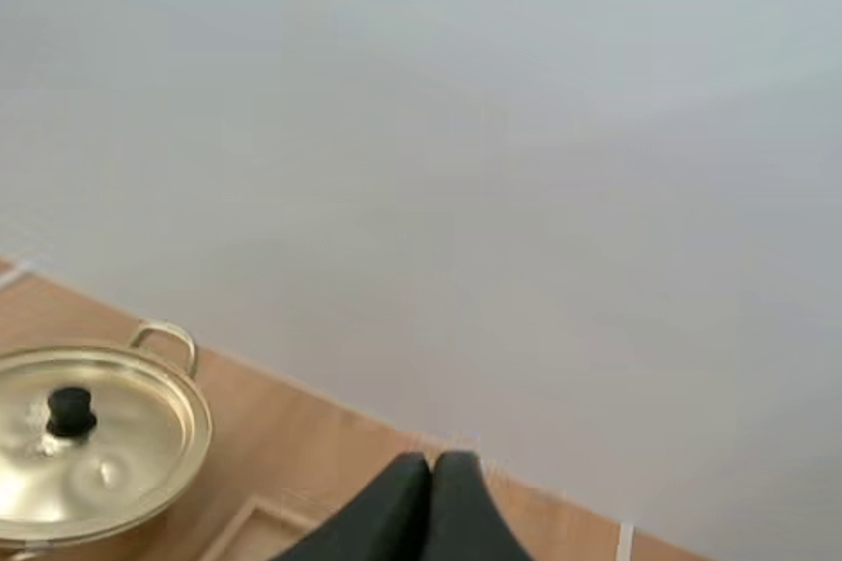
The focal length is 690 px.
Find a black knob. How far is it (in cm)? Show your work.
Position in the image: (72, 417)
Opposite edges: (71, 387), (71, 437)
Size in pixels = 437 - 387 = 50 px
True size: about 3.1 cm
Depth = focal length * true size / size in pixels = 690 * 3.1 / 50 = 42.8 cm
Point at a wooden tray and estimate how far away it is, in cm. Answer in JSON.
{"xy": [266, 528], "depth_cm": 49.3}
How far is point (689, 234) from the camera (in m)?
0.499
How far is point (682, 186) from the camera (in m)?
0.485
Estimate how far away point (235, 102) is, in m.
0.526
